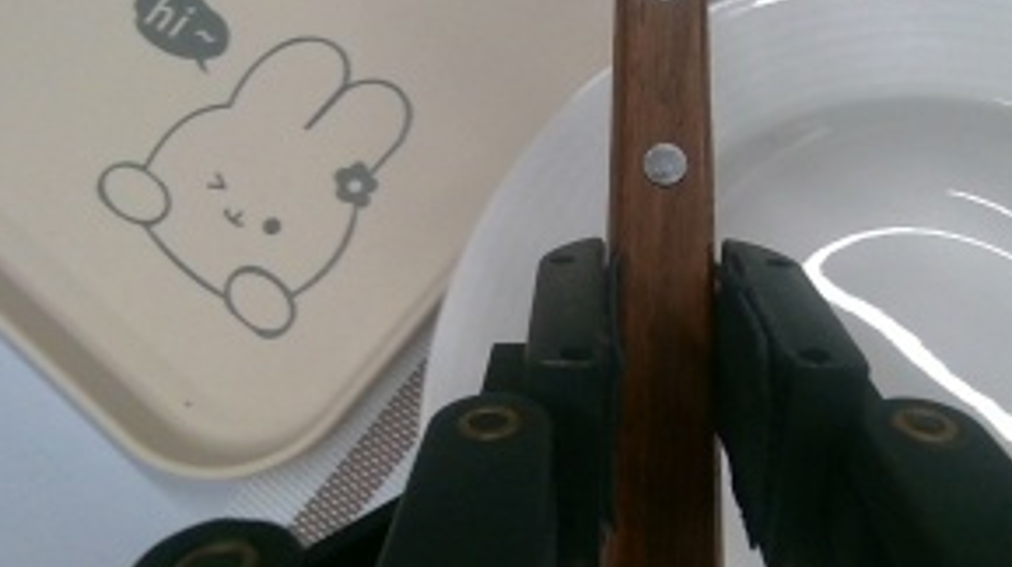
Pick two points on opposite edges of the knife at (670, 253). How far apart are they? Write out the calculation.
Real span ≈ 1.2 cm
Opposite edges: (611, 253), (712, 253)
Apparent span = 712 − 611 = 101 px
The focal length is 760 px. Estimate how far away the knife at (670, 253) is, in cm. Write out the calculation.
Distance from the camera = focal length × real span / apparent span = 760 × 1.2 / 101 = 9.0 cm
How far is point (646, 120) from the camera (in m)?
0.096
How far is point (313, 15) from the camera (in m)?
0.207
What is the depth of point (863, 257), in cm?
18.0
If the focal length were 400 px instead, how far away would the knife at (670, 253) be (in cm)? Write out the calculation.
Distance from the camera = focal length × real span / apparent span = 400 × 1.2 / 101 = 4.8 cm
